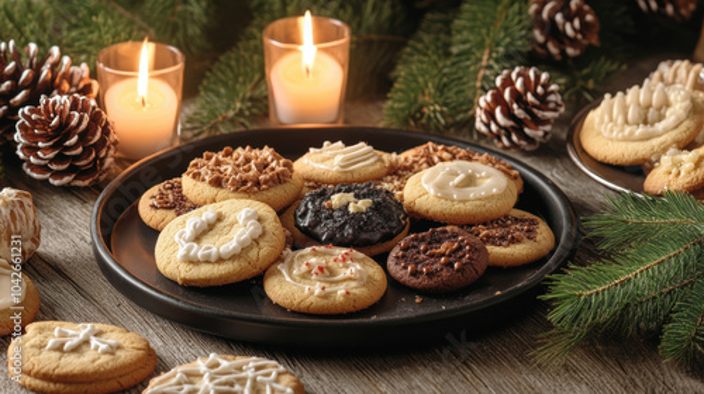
the lit candle at (142, 111) depth (from camera):
0.793 m
depth of the black round plate at (251, 300):
0.635 m
shallower of the cookie with nut topping at (348, 218) and pixel (154, 4):
The cookie with nut topping at (348, 218)
the cookie with icing design at (220, 244) range from camera:
0.647 m
